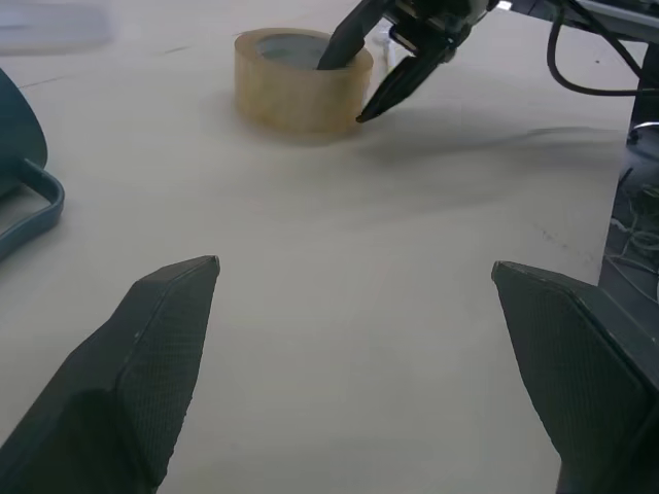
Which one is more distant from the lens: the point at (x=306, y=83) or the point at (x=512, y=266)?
The point at (x=306, y=83).
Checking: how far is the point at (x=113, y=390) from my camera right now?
Approx. 5.5 centimeters.
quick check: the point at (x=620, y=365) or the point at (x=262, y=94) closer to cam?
The point at (x=620, y=365).
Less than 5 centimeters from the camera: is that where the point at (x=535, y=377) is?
No.
